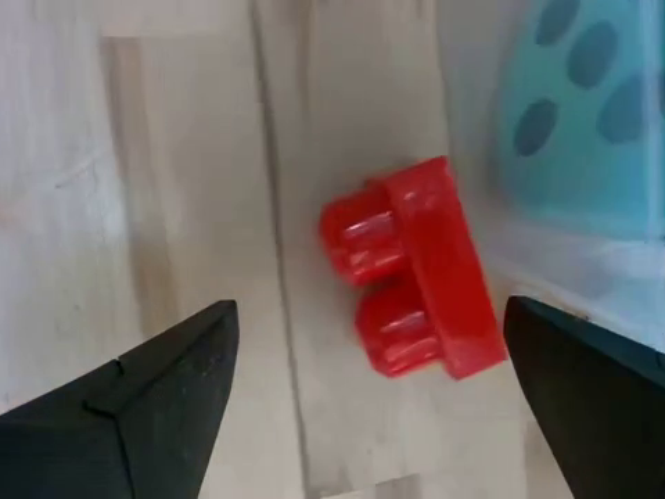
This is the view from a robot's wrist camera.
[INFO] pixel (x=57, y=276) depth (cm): 13.3
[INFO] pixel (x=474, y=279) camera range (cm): 12.7
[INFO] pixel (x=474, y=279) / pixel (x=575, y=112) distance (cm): 5.0
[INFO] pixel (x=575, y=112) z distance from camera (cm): 11.1
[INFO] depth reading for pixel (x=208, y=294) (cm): 14.3
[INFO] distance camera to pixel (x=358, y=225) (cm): 12.8
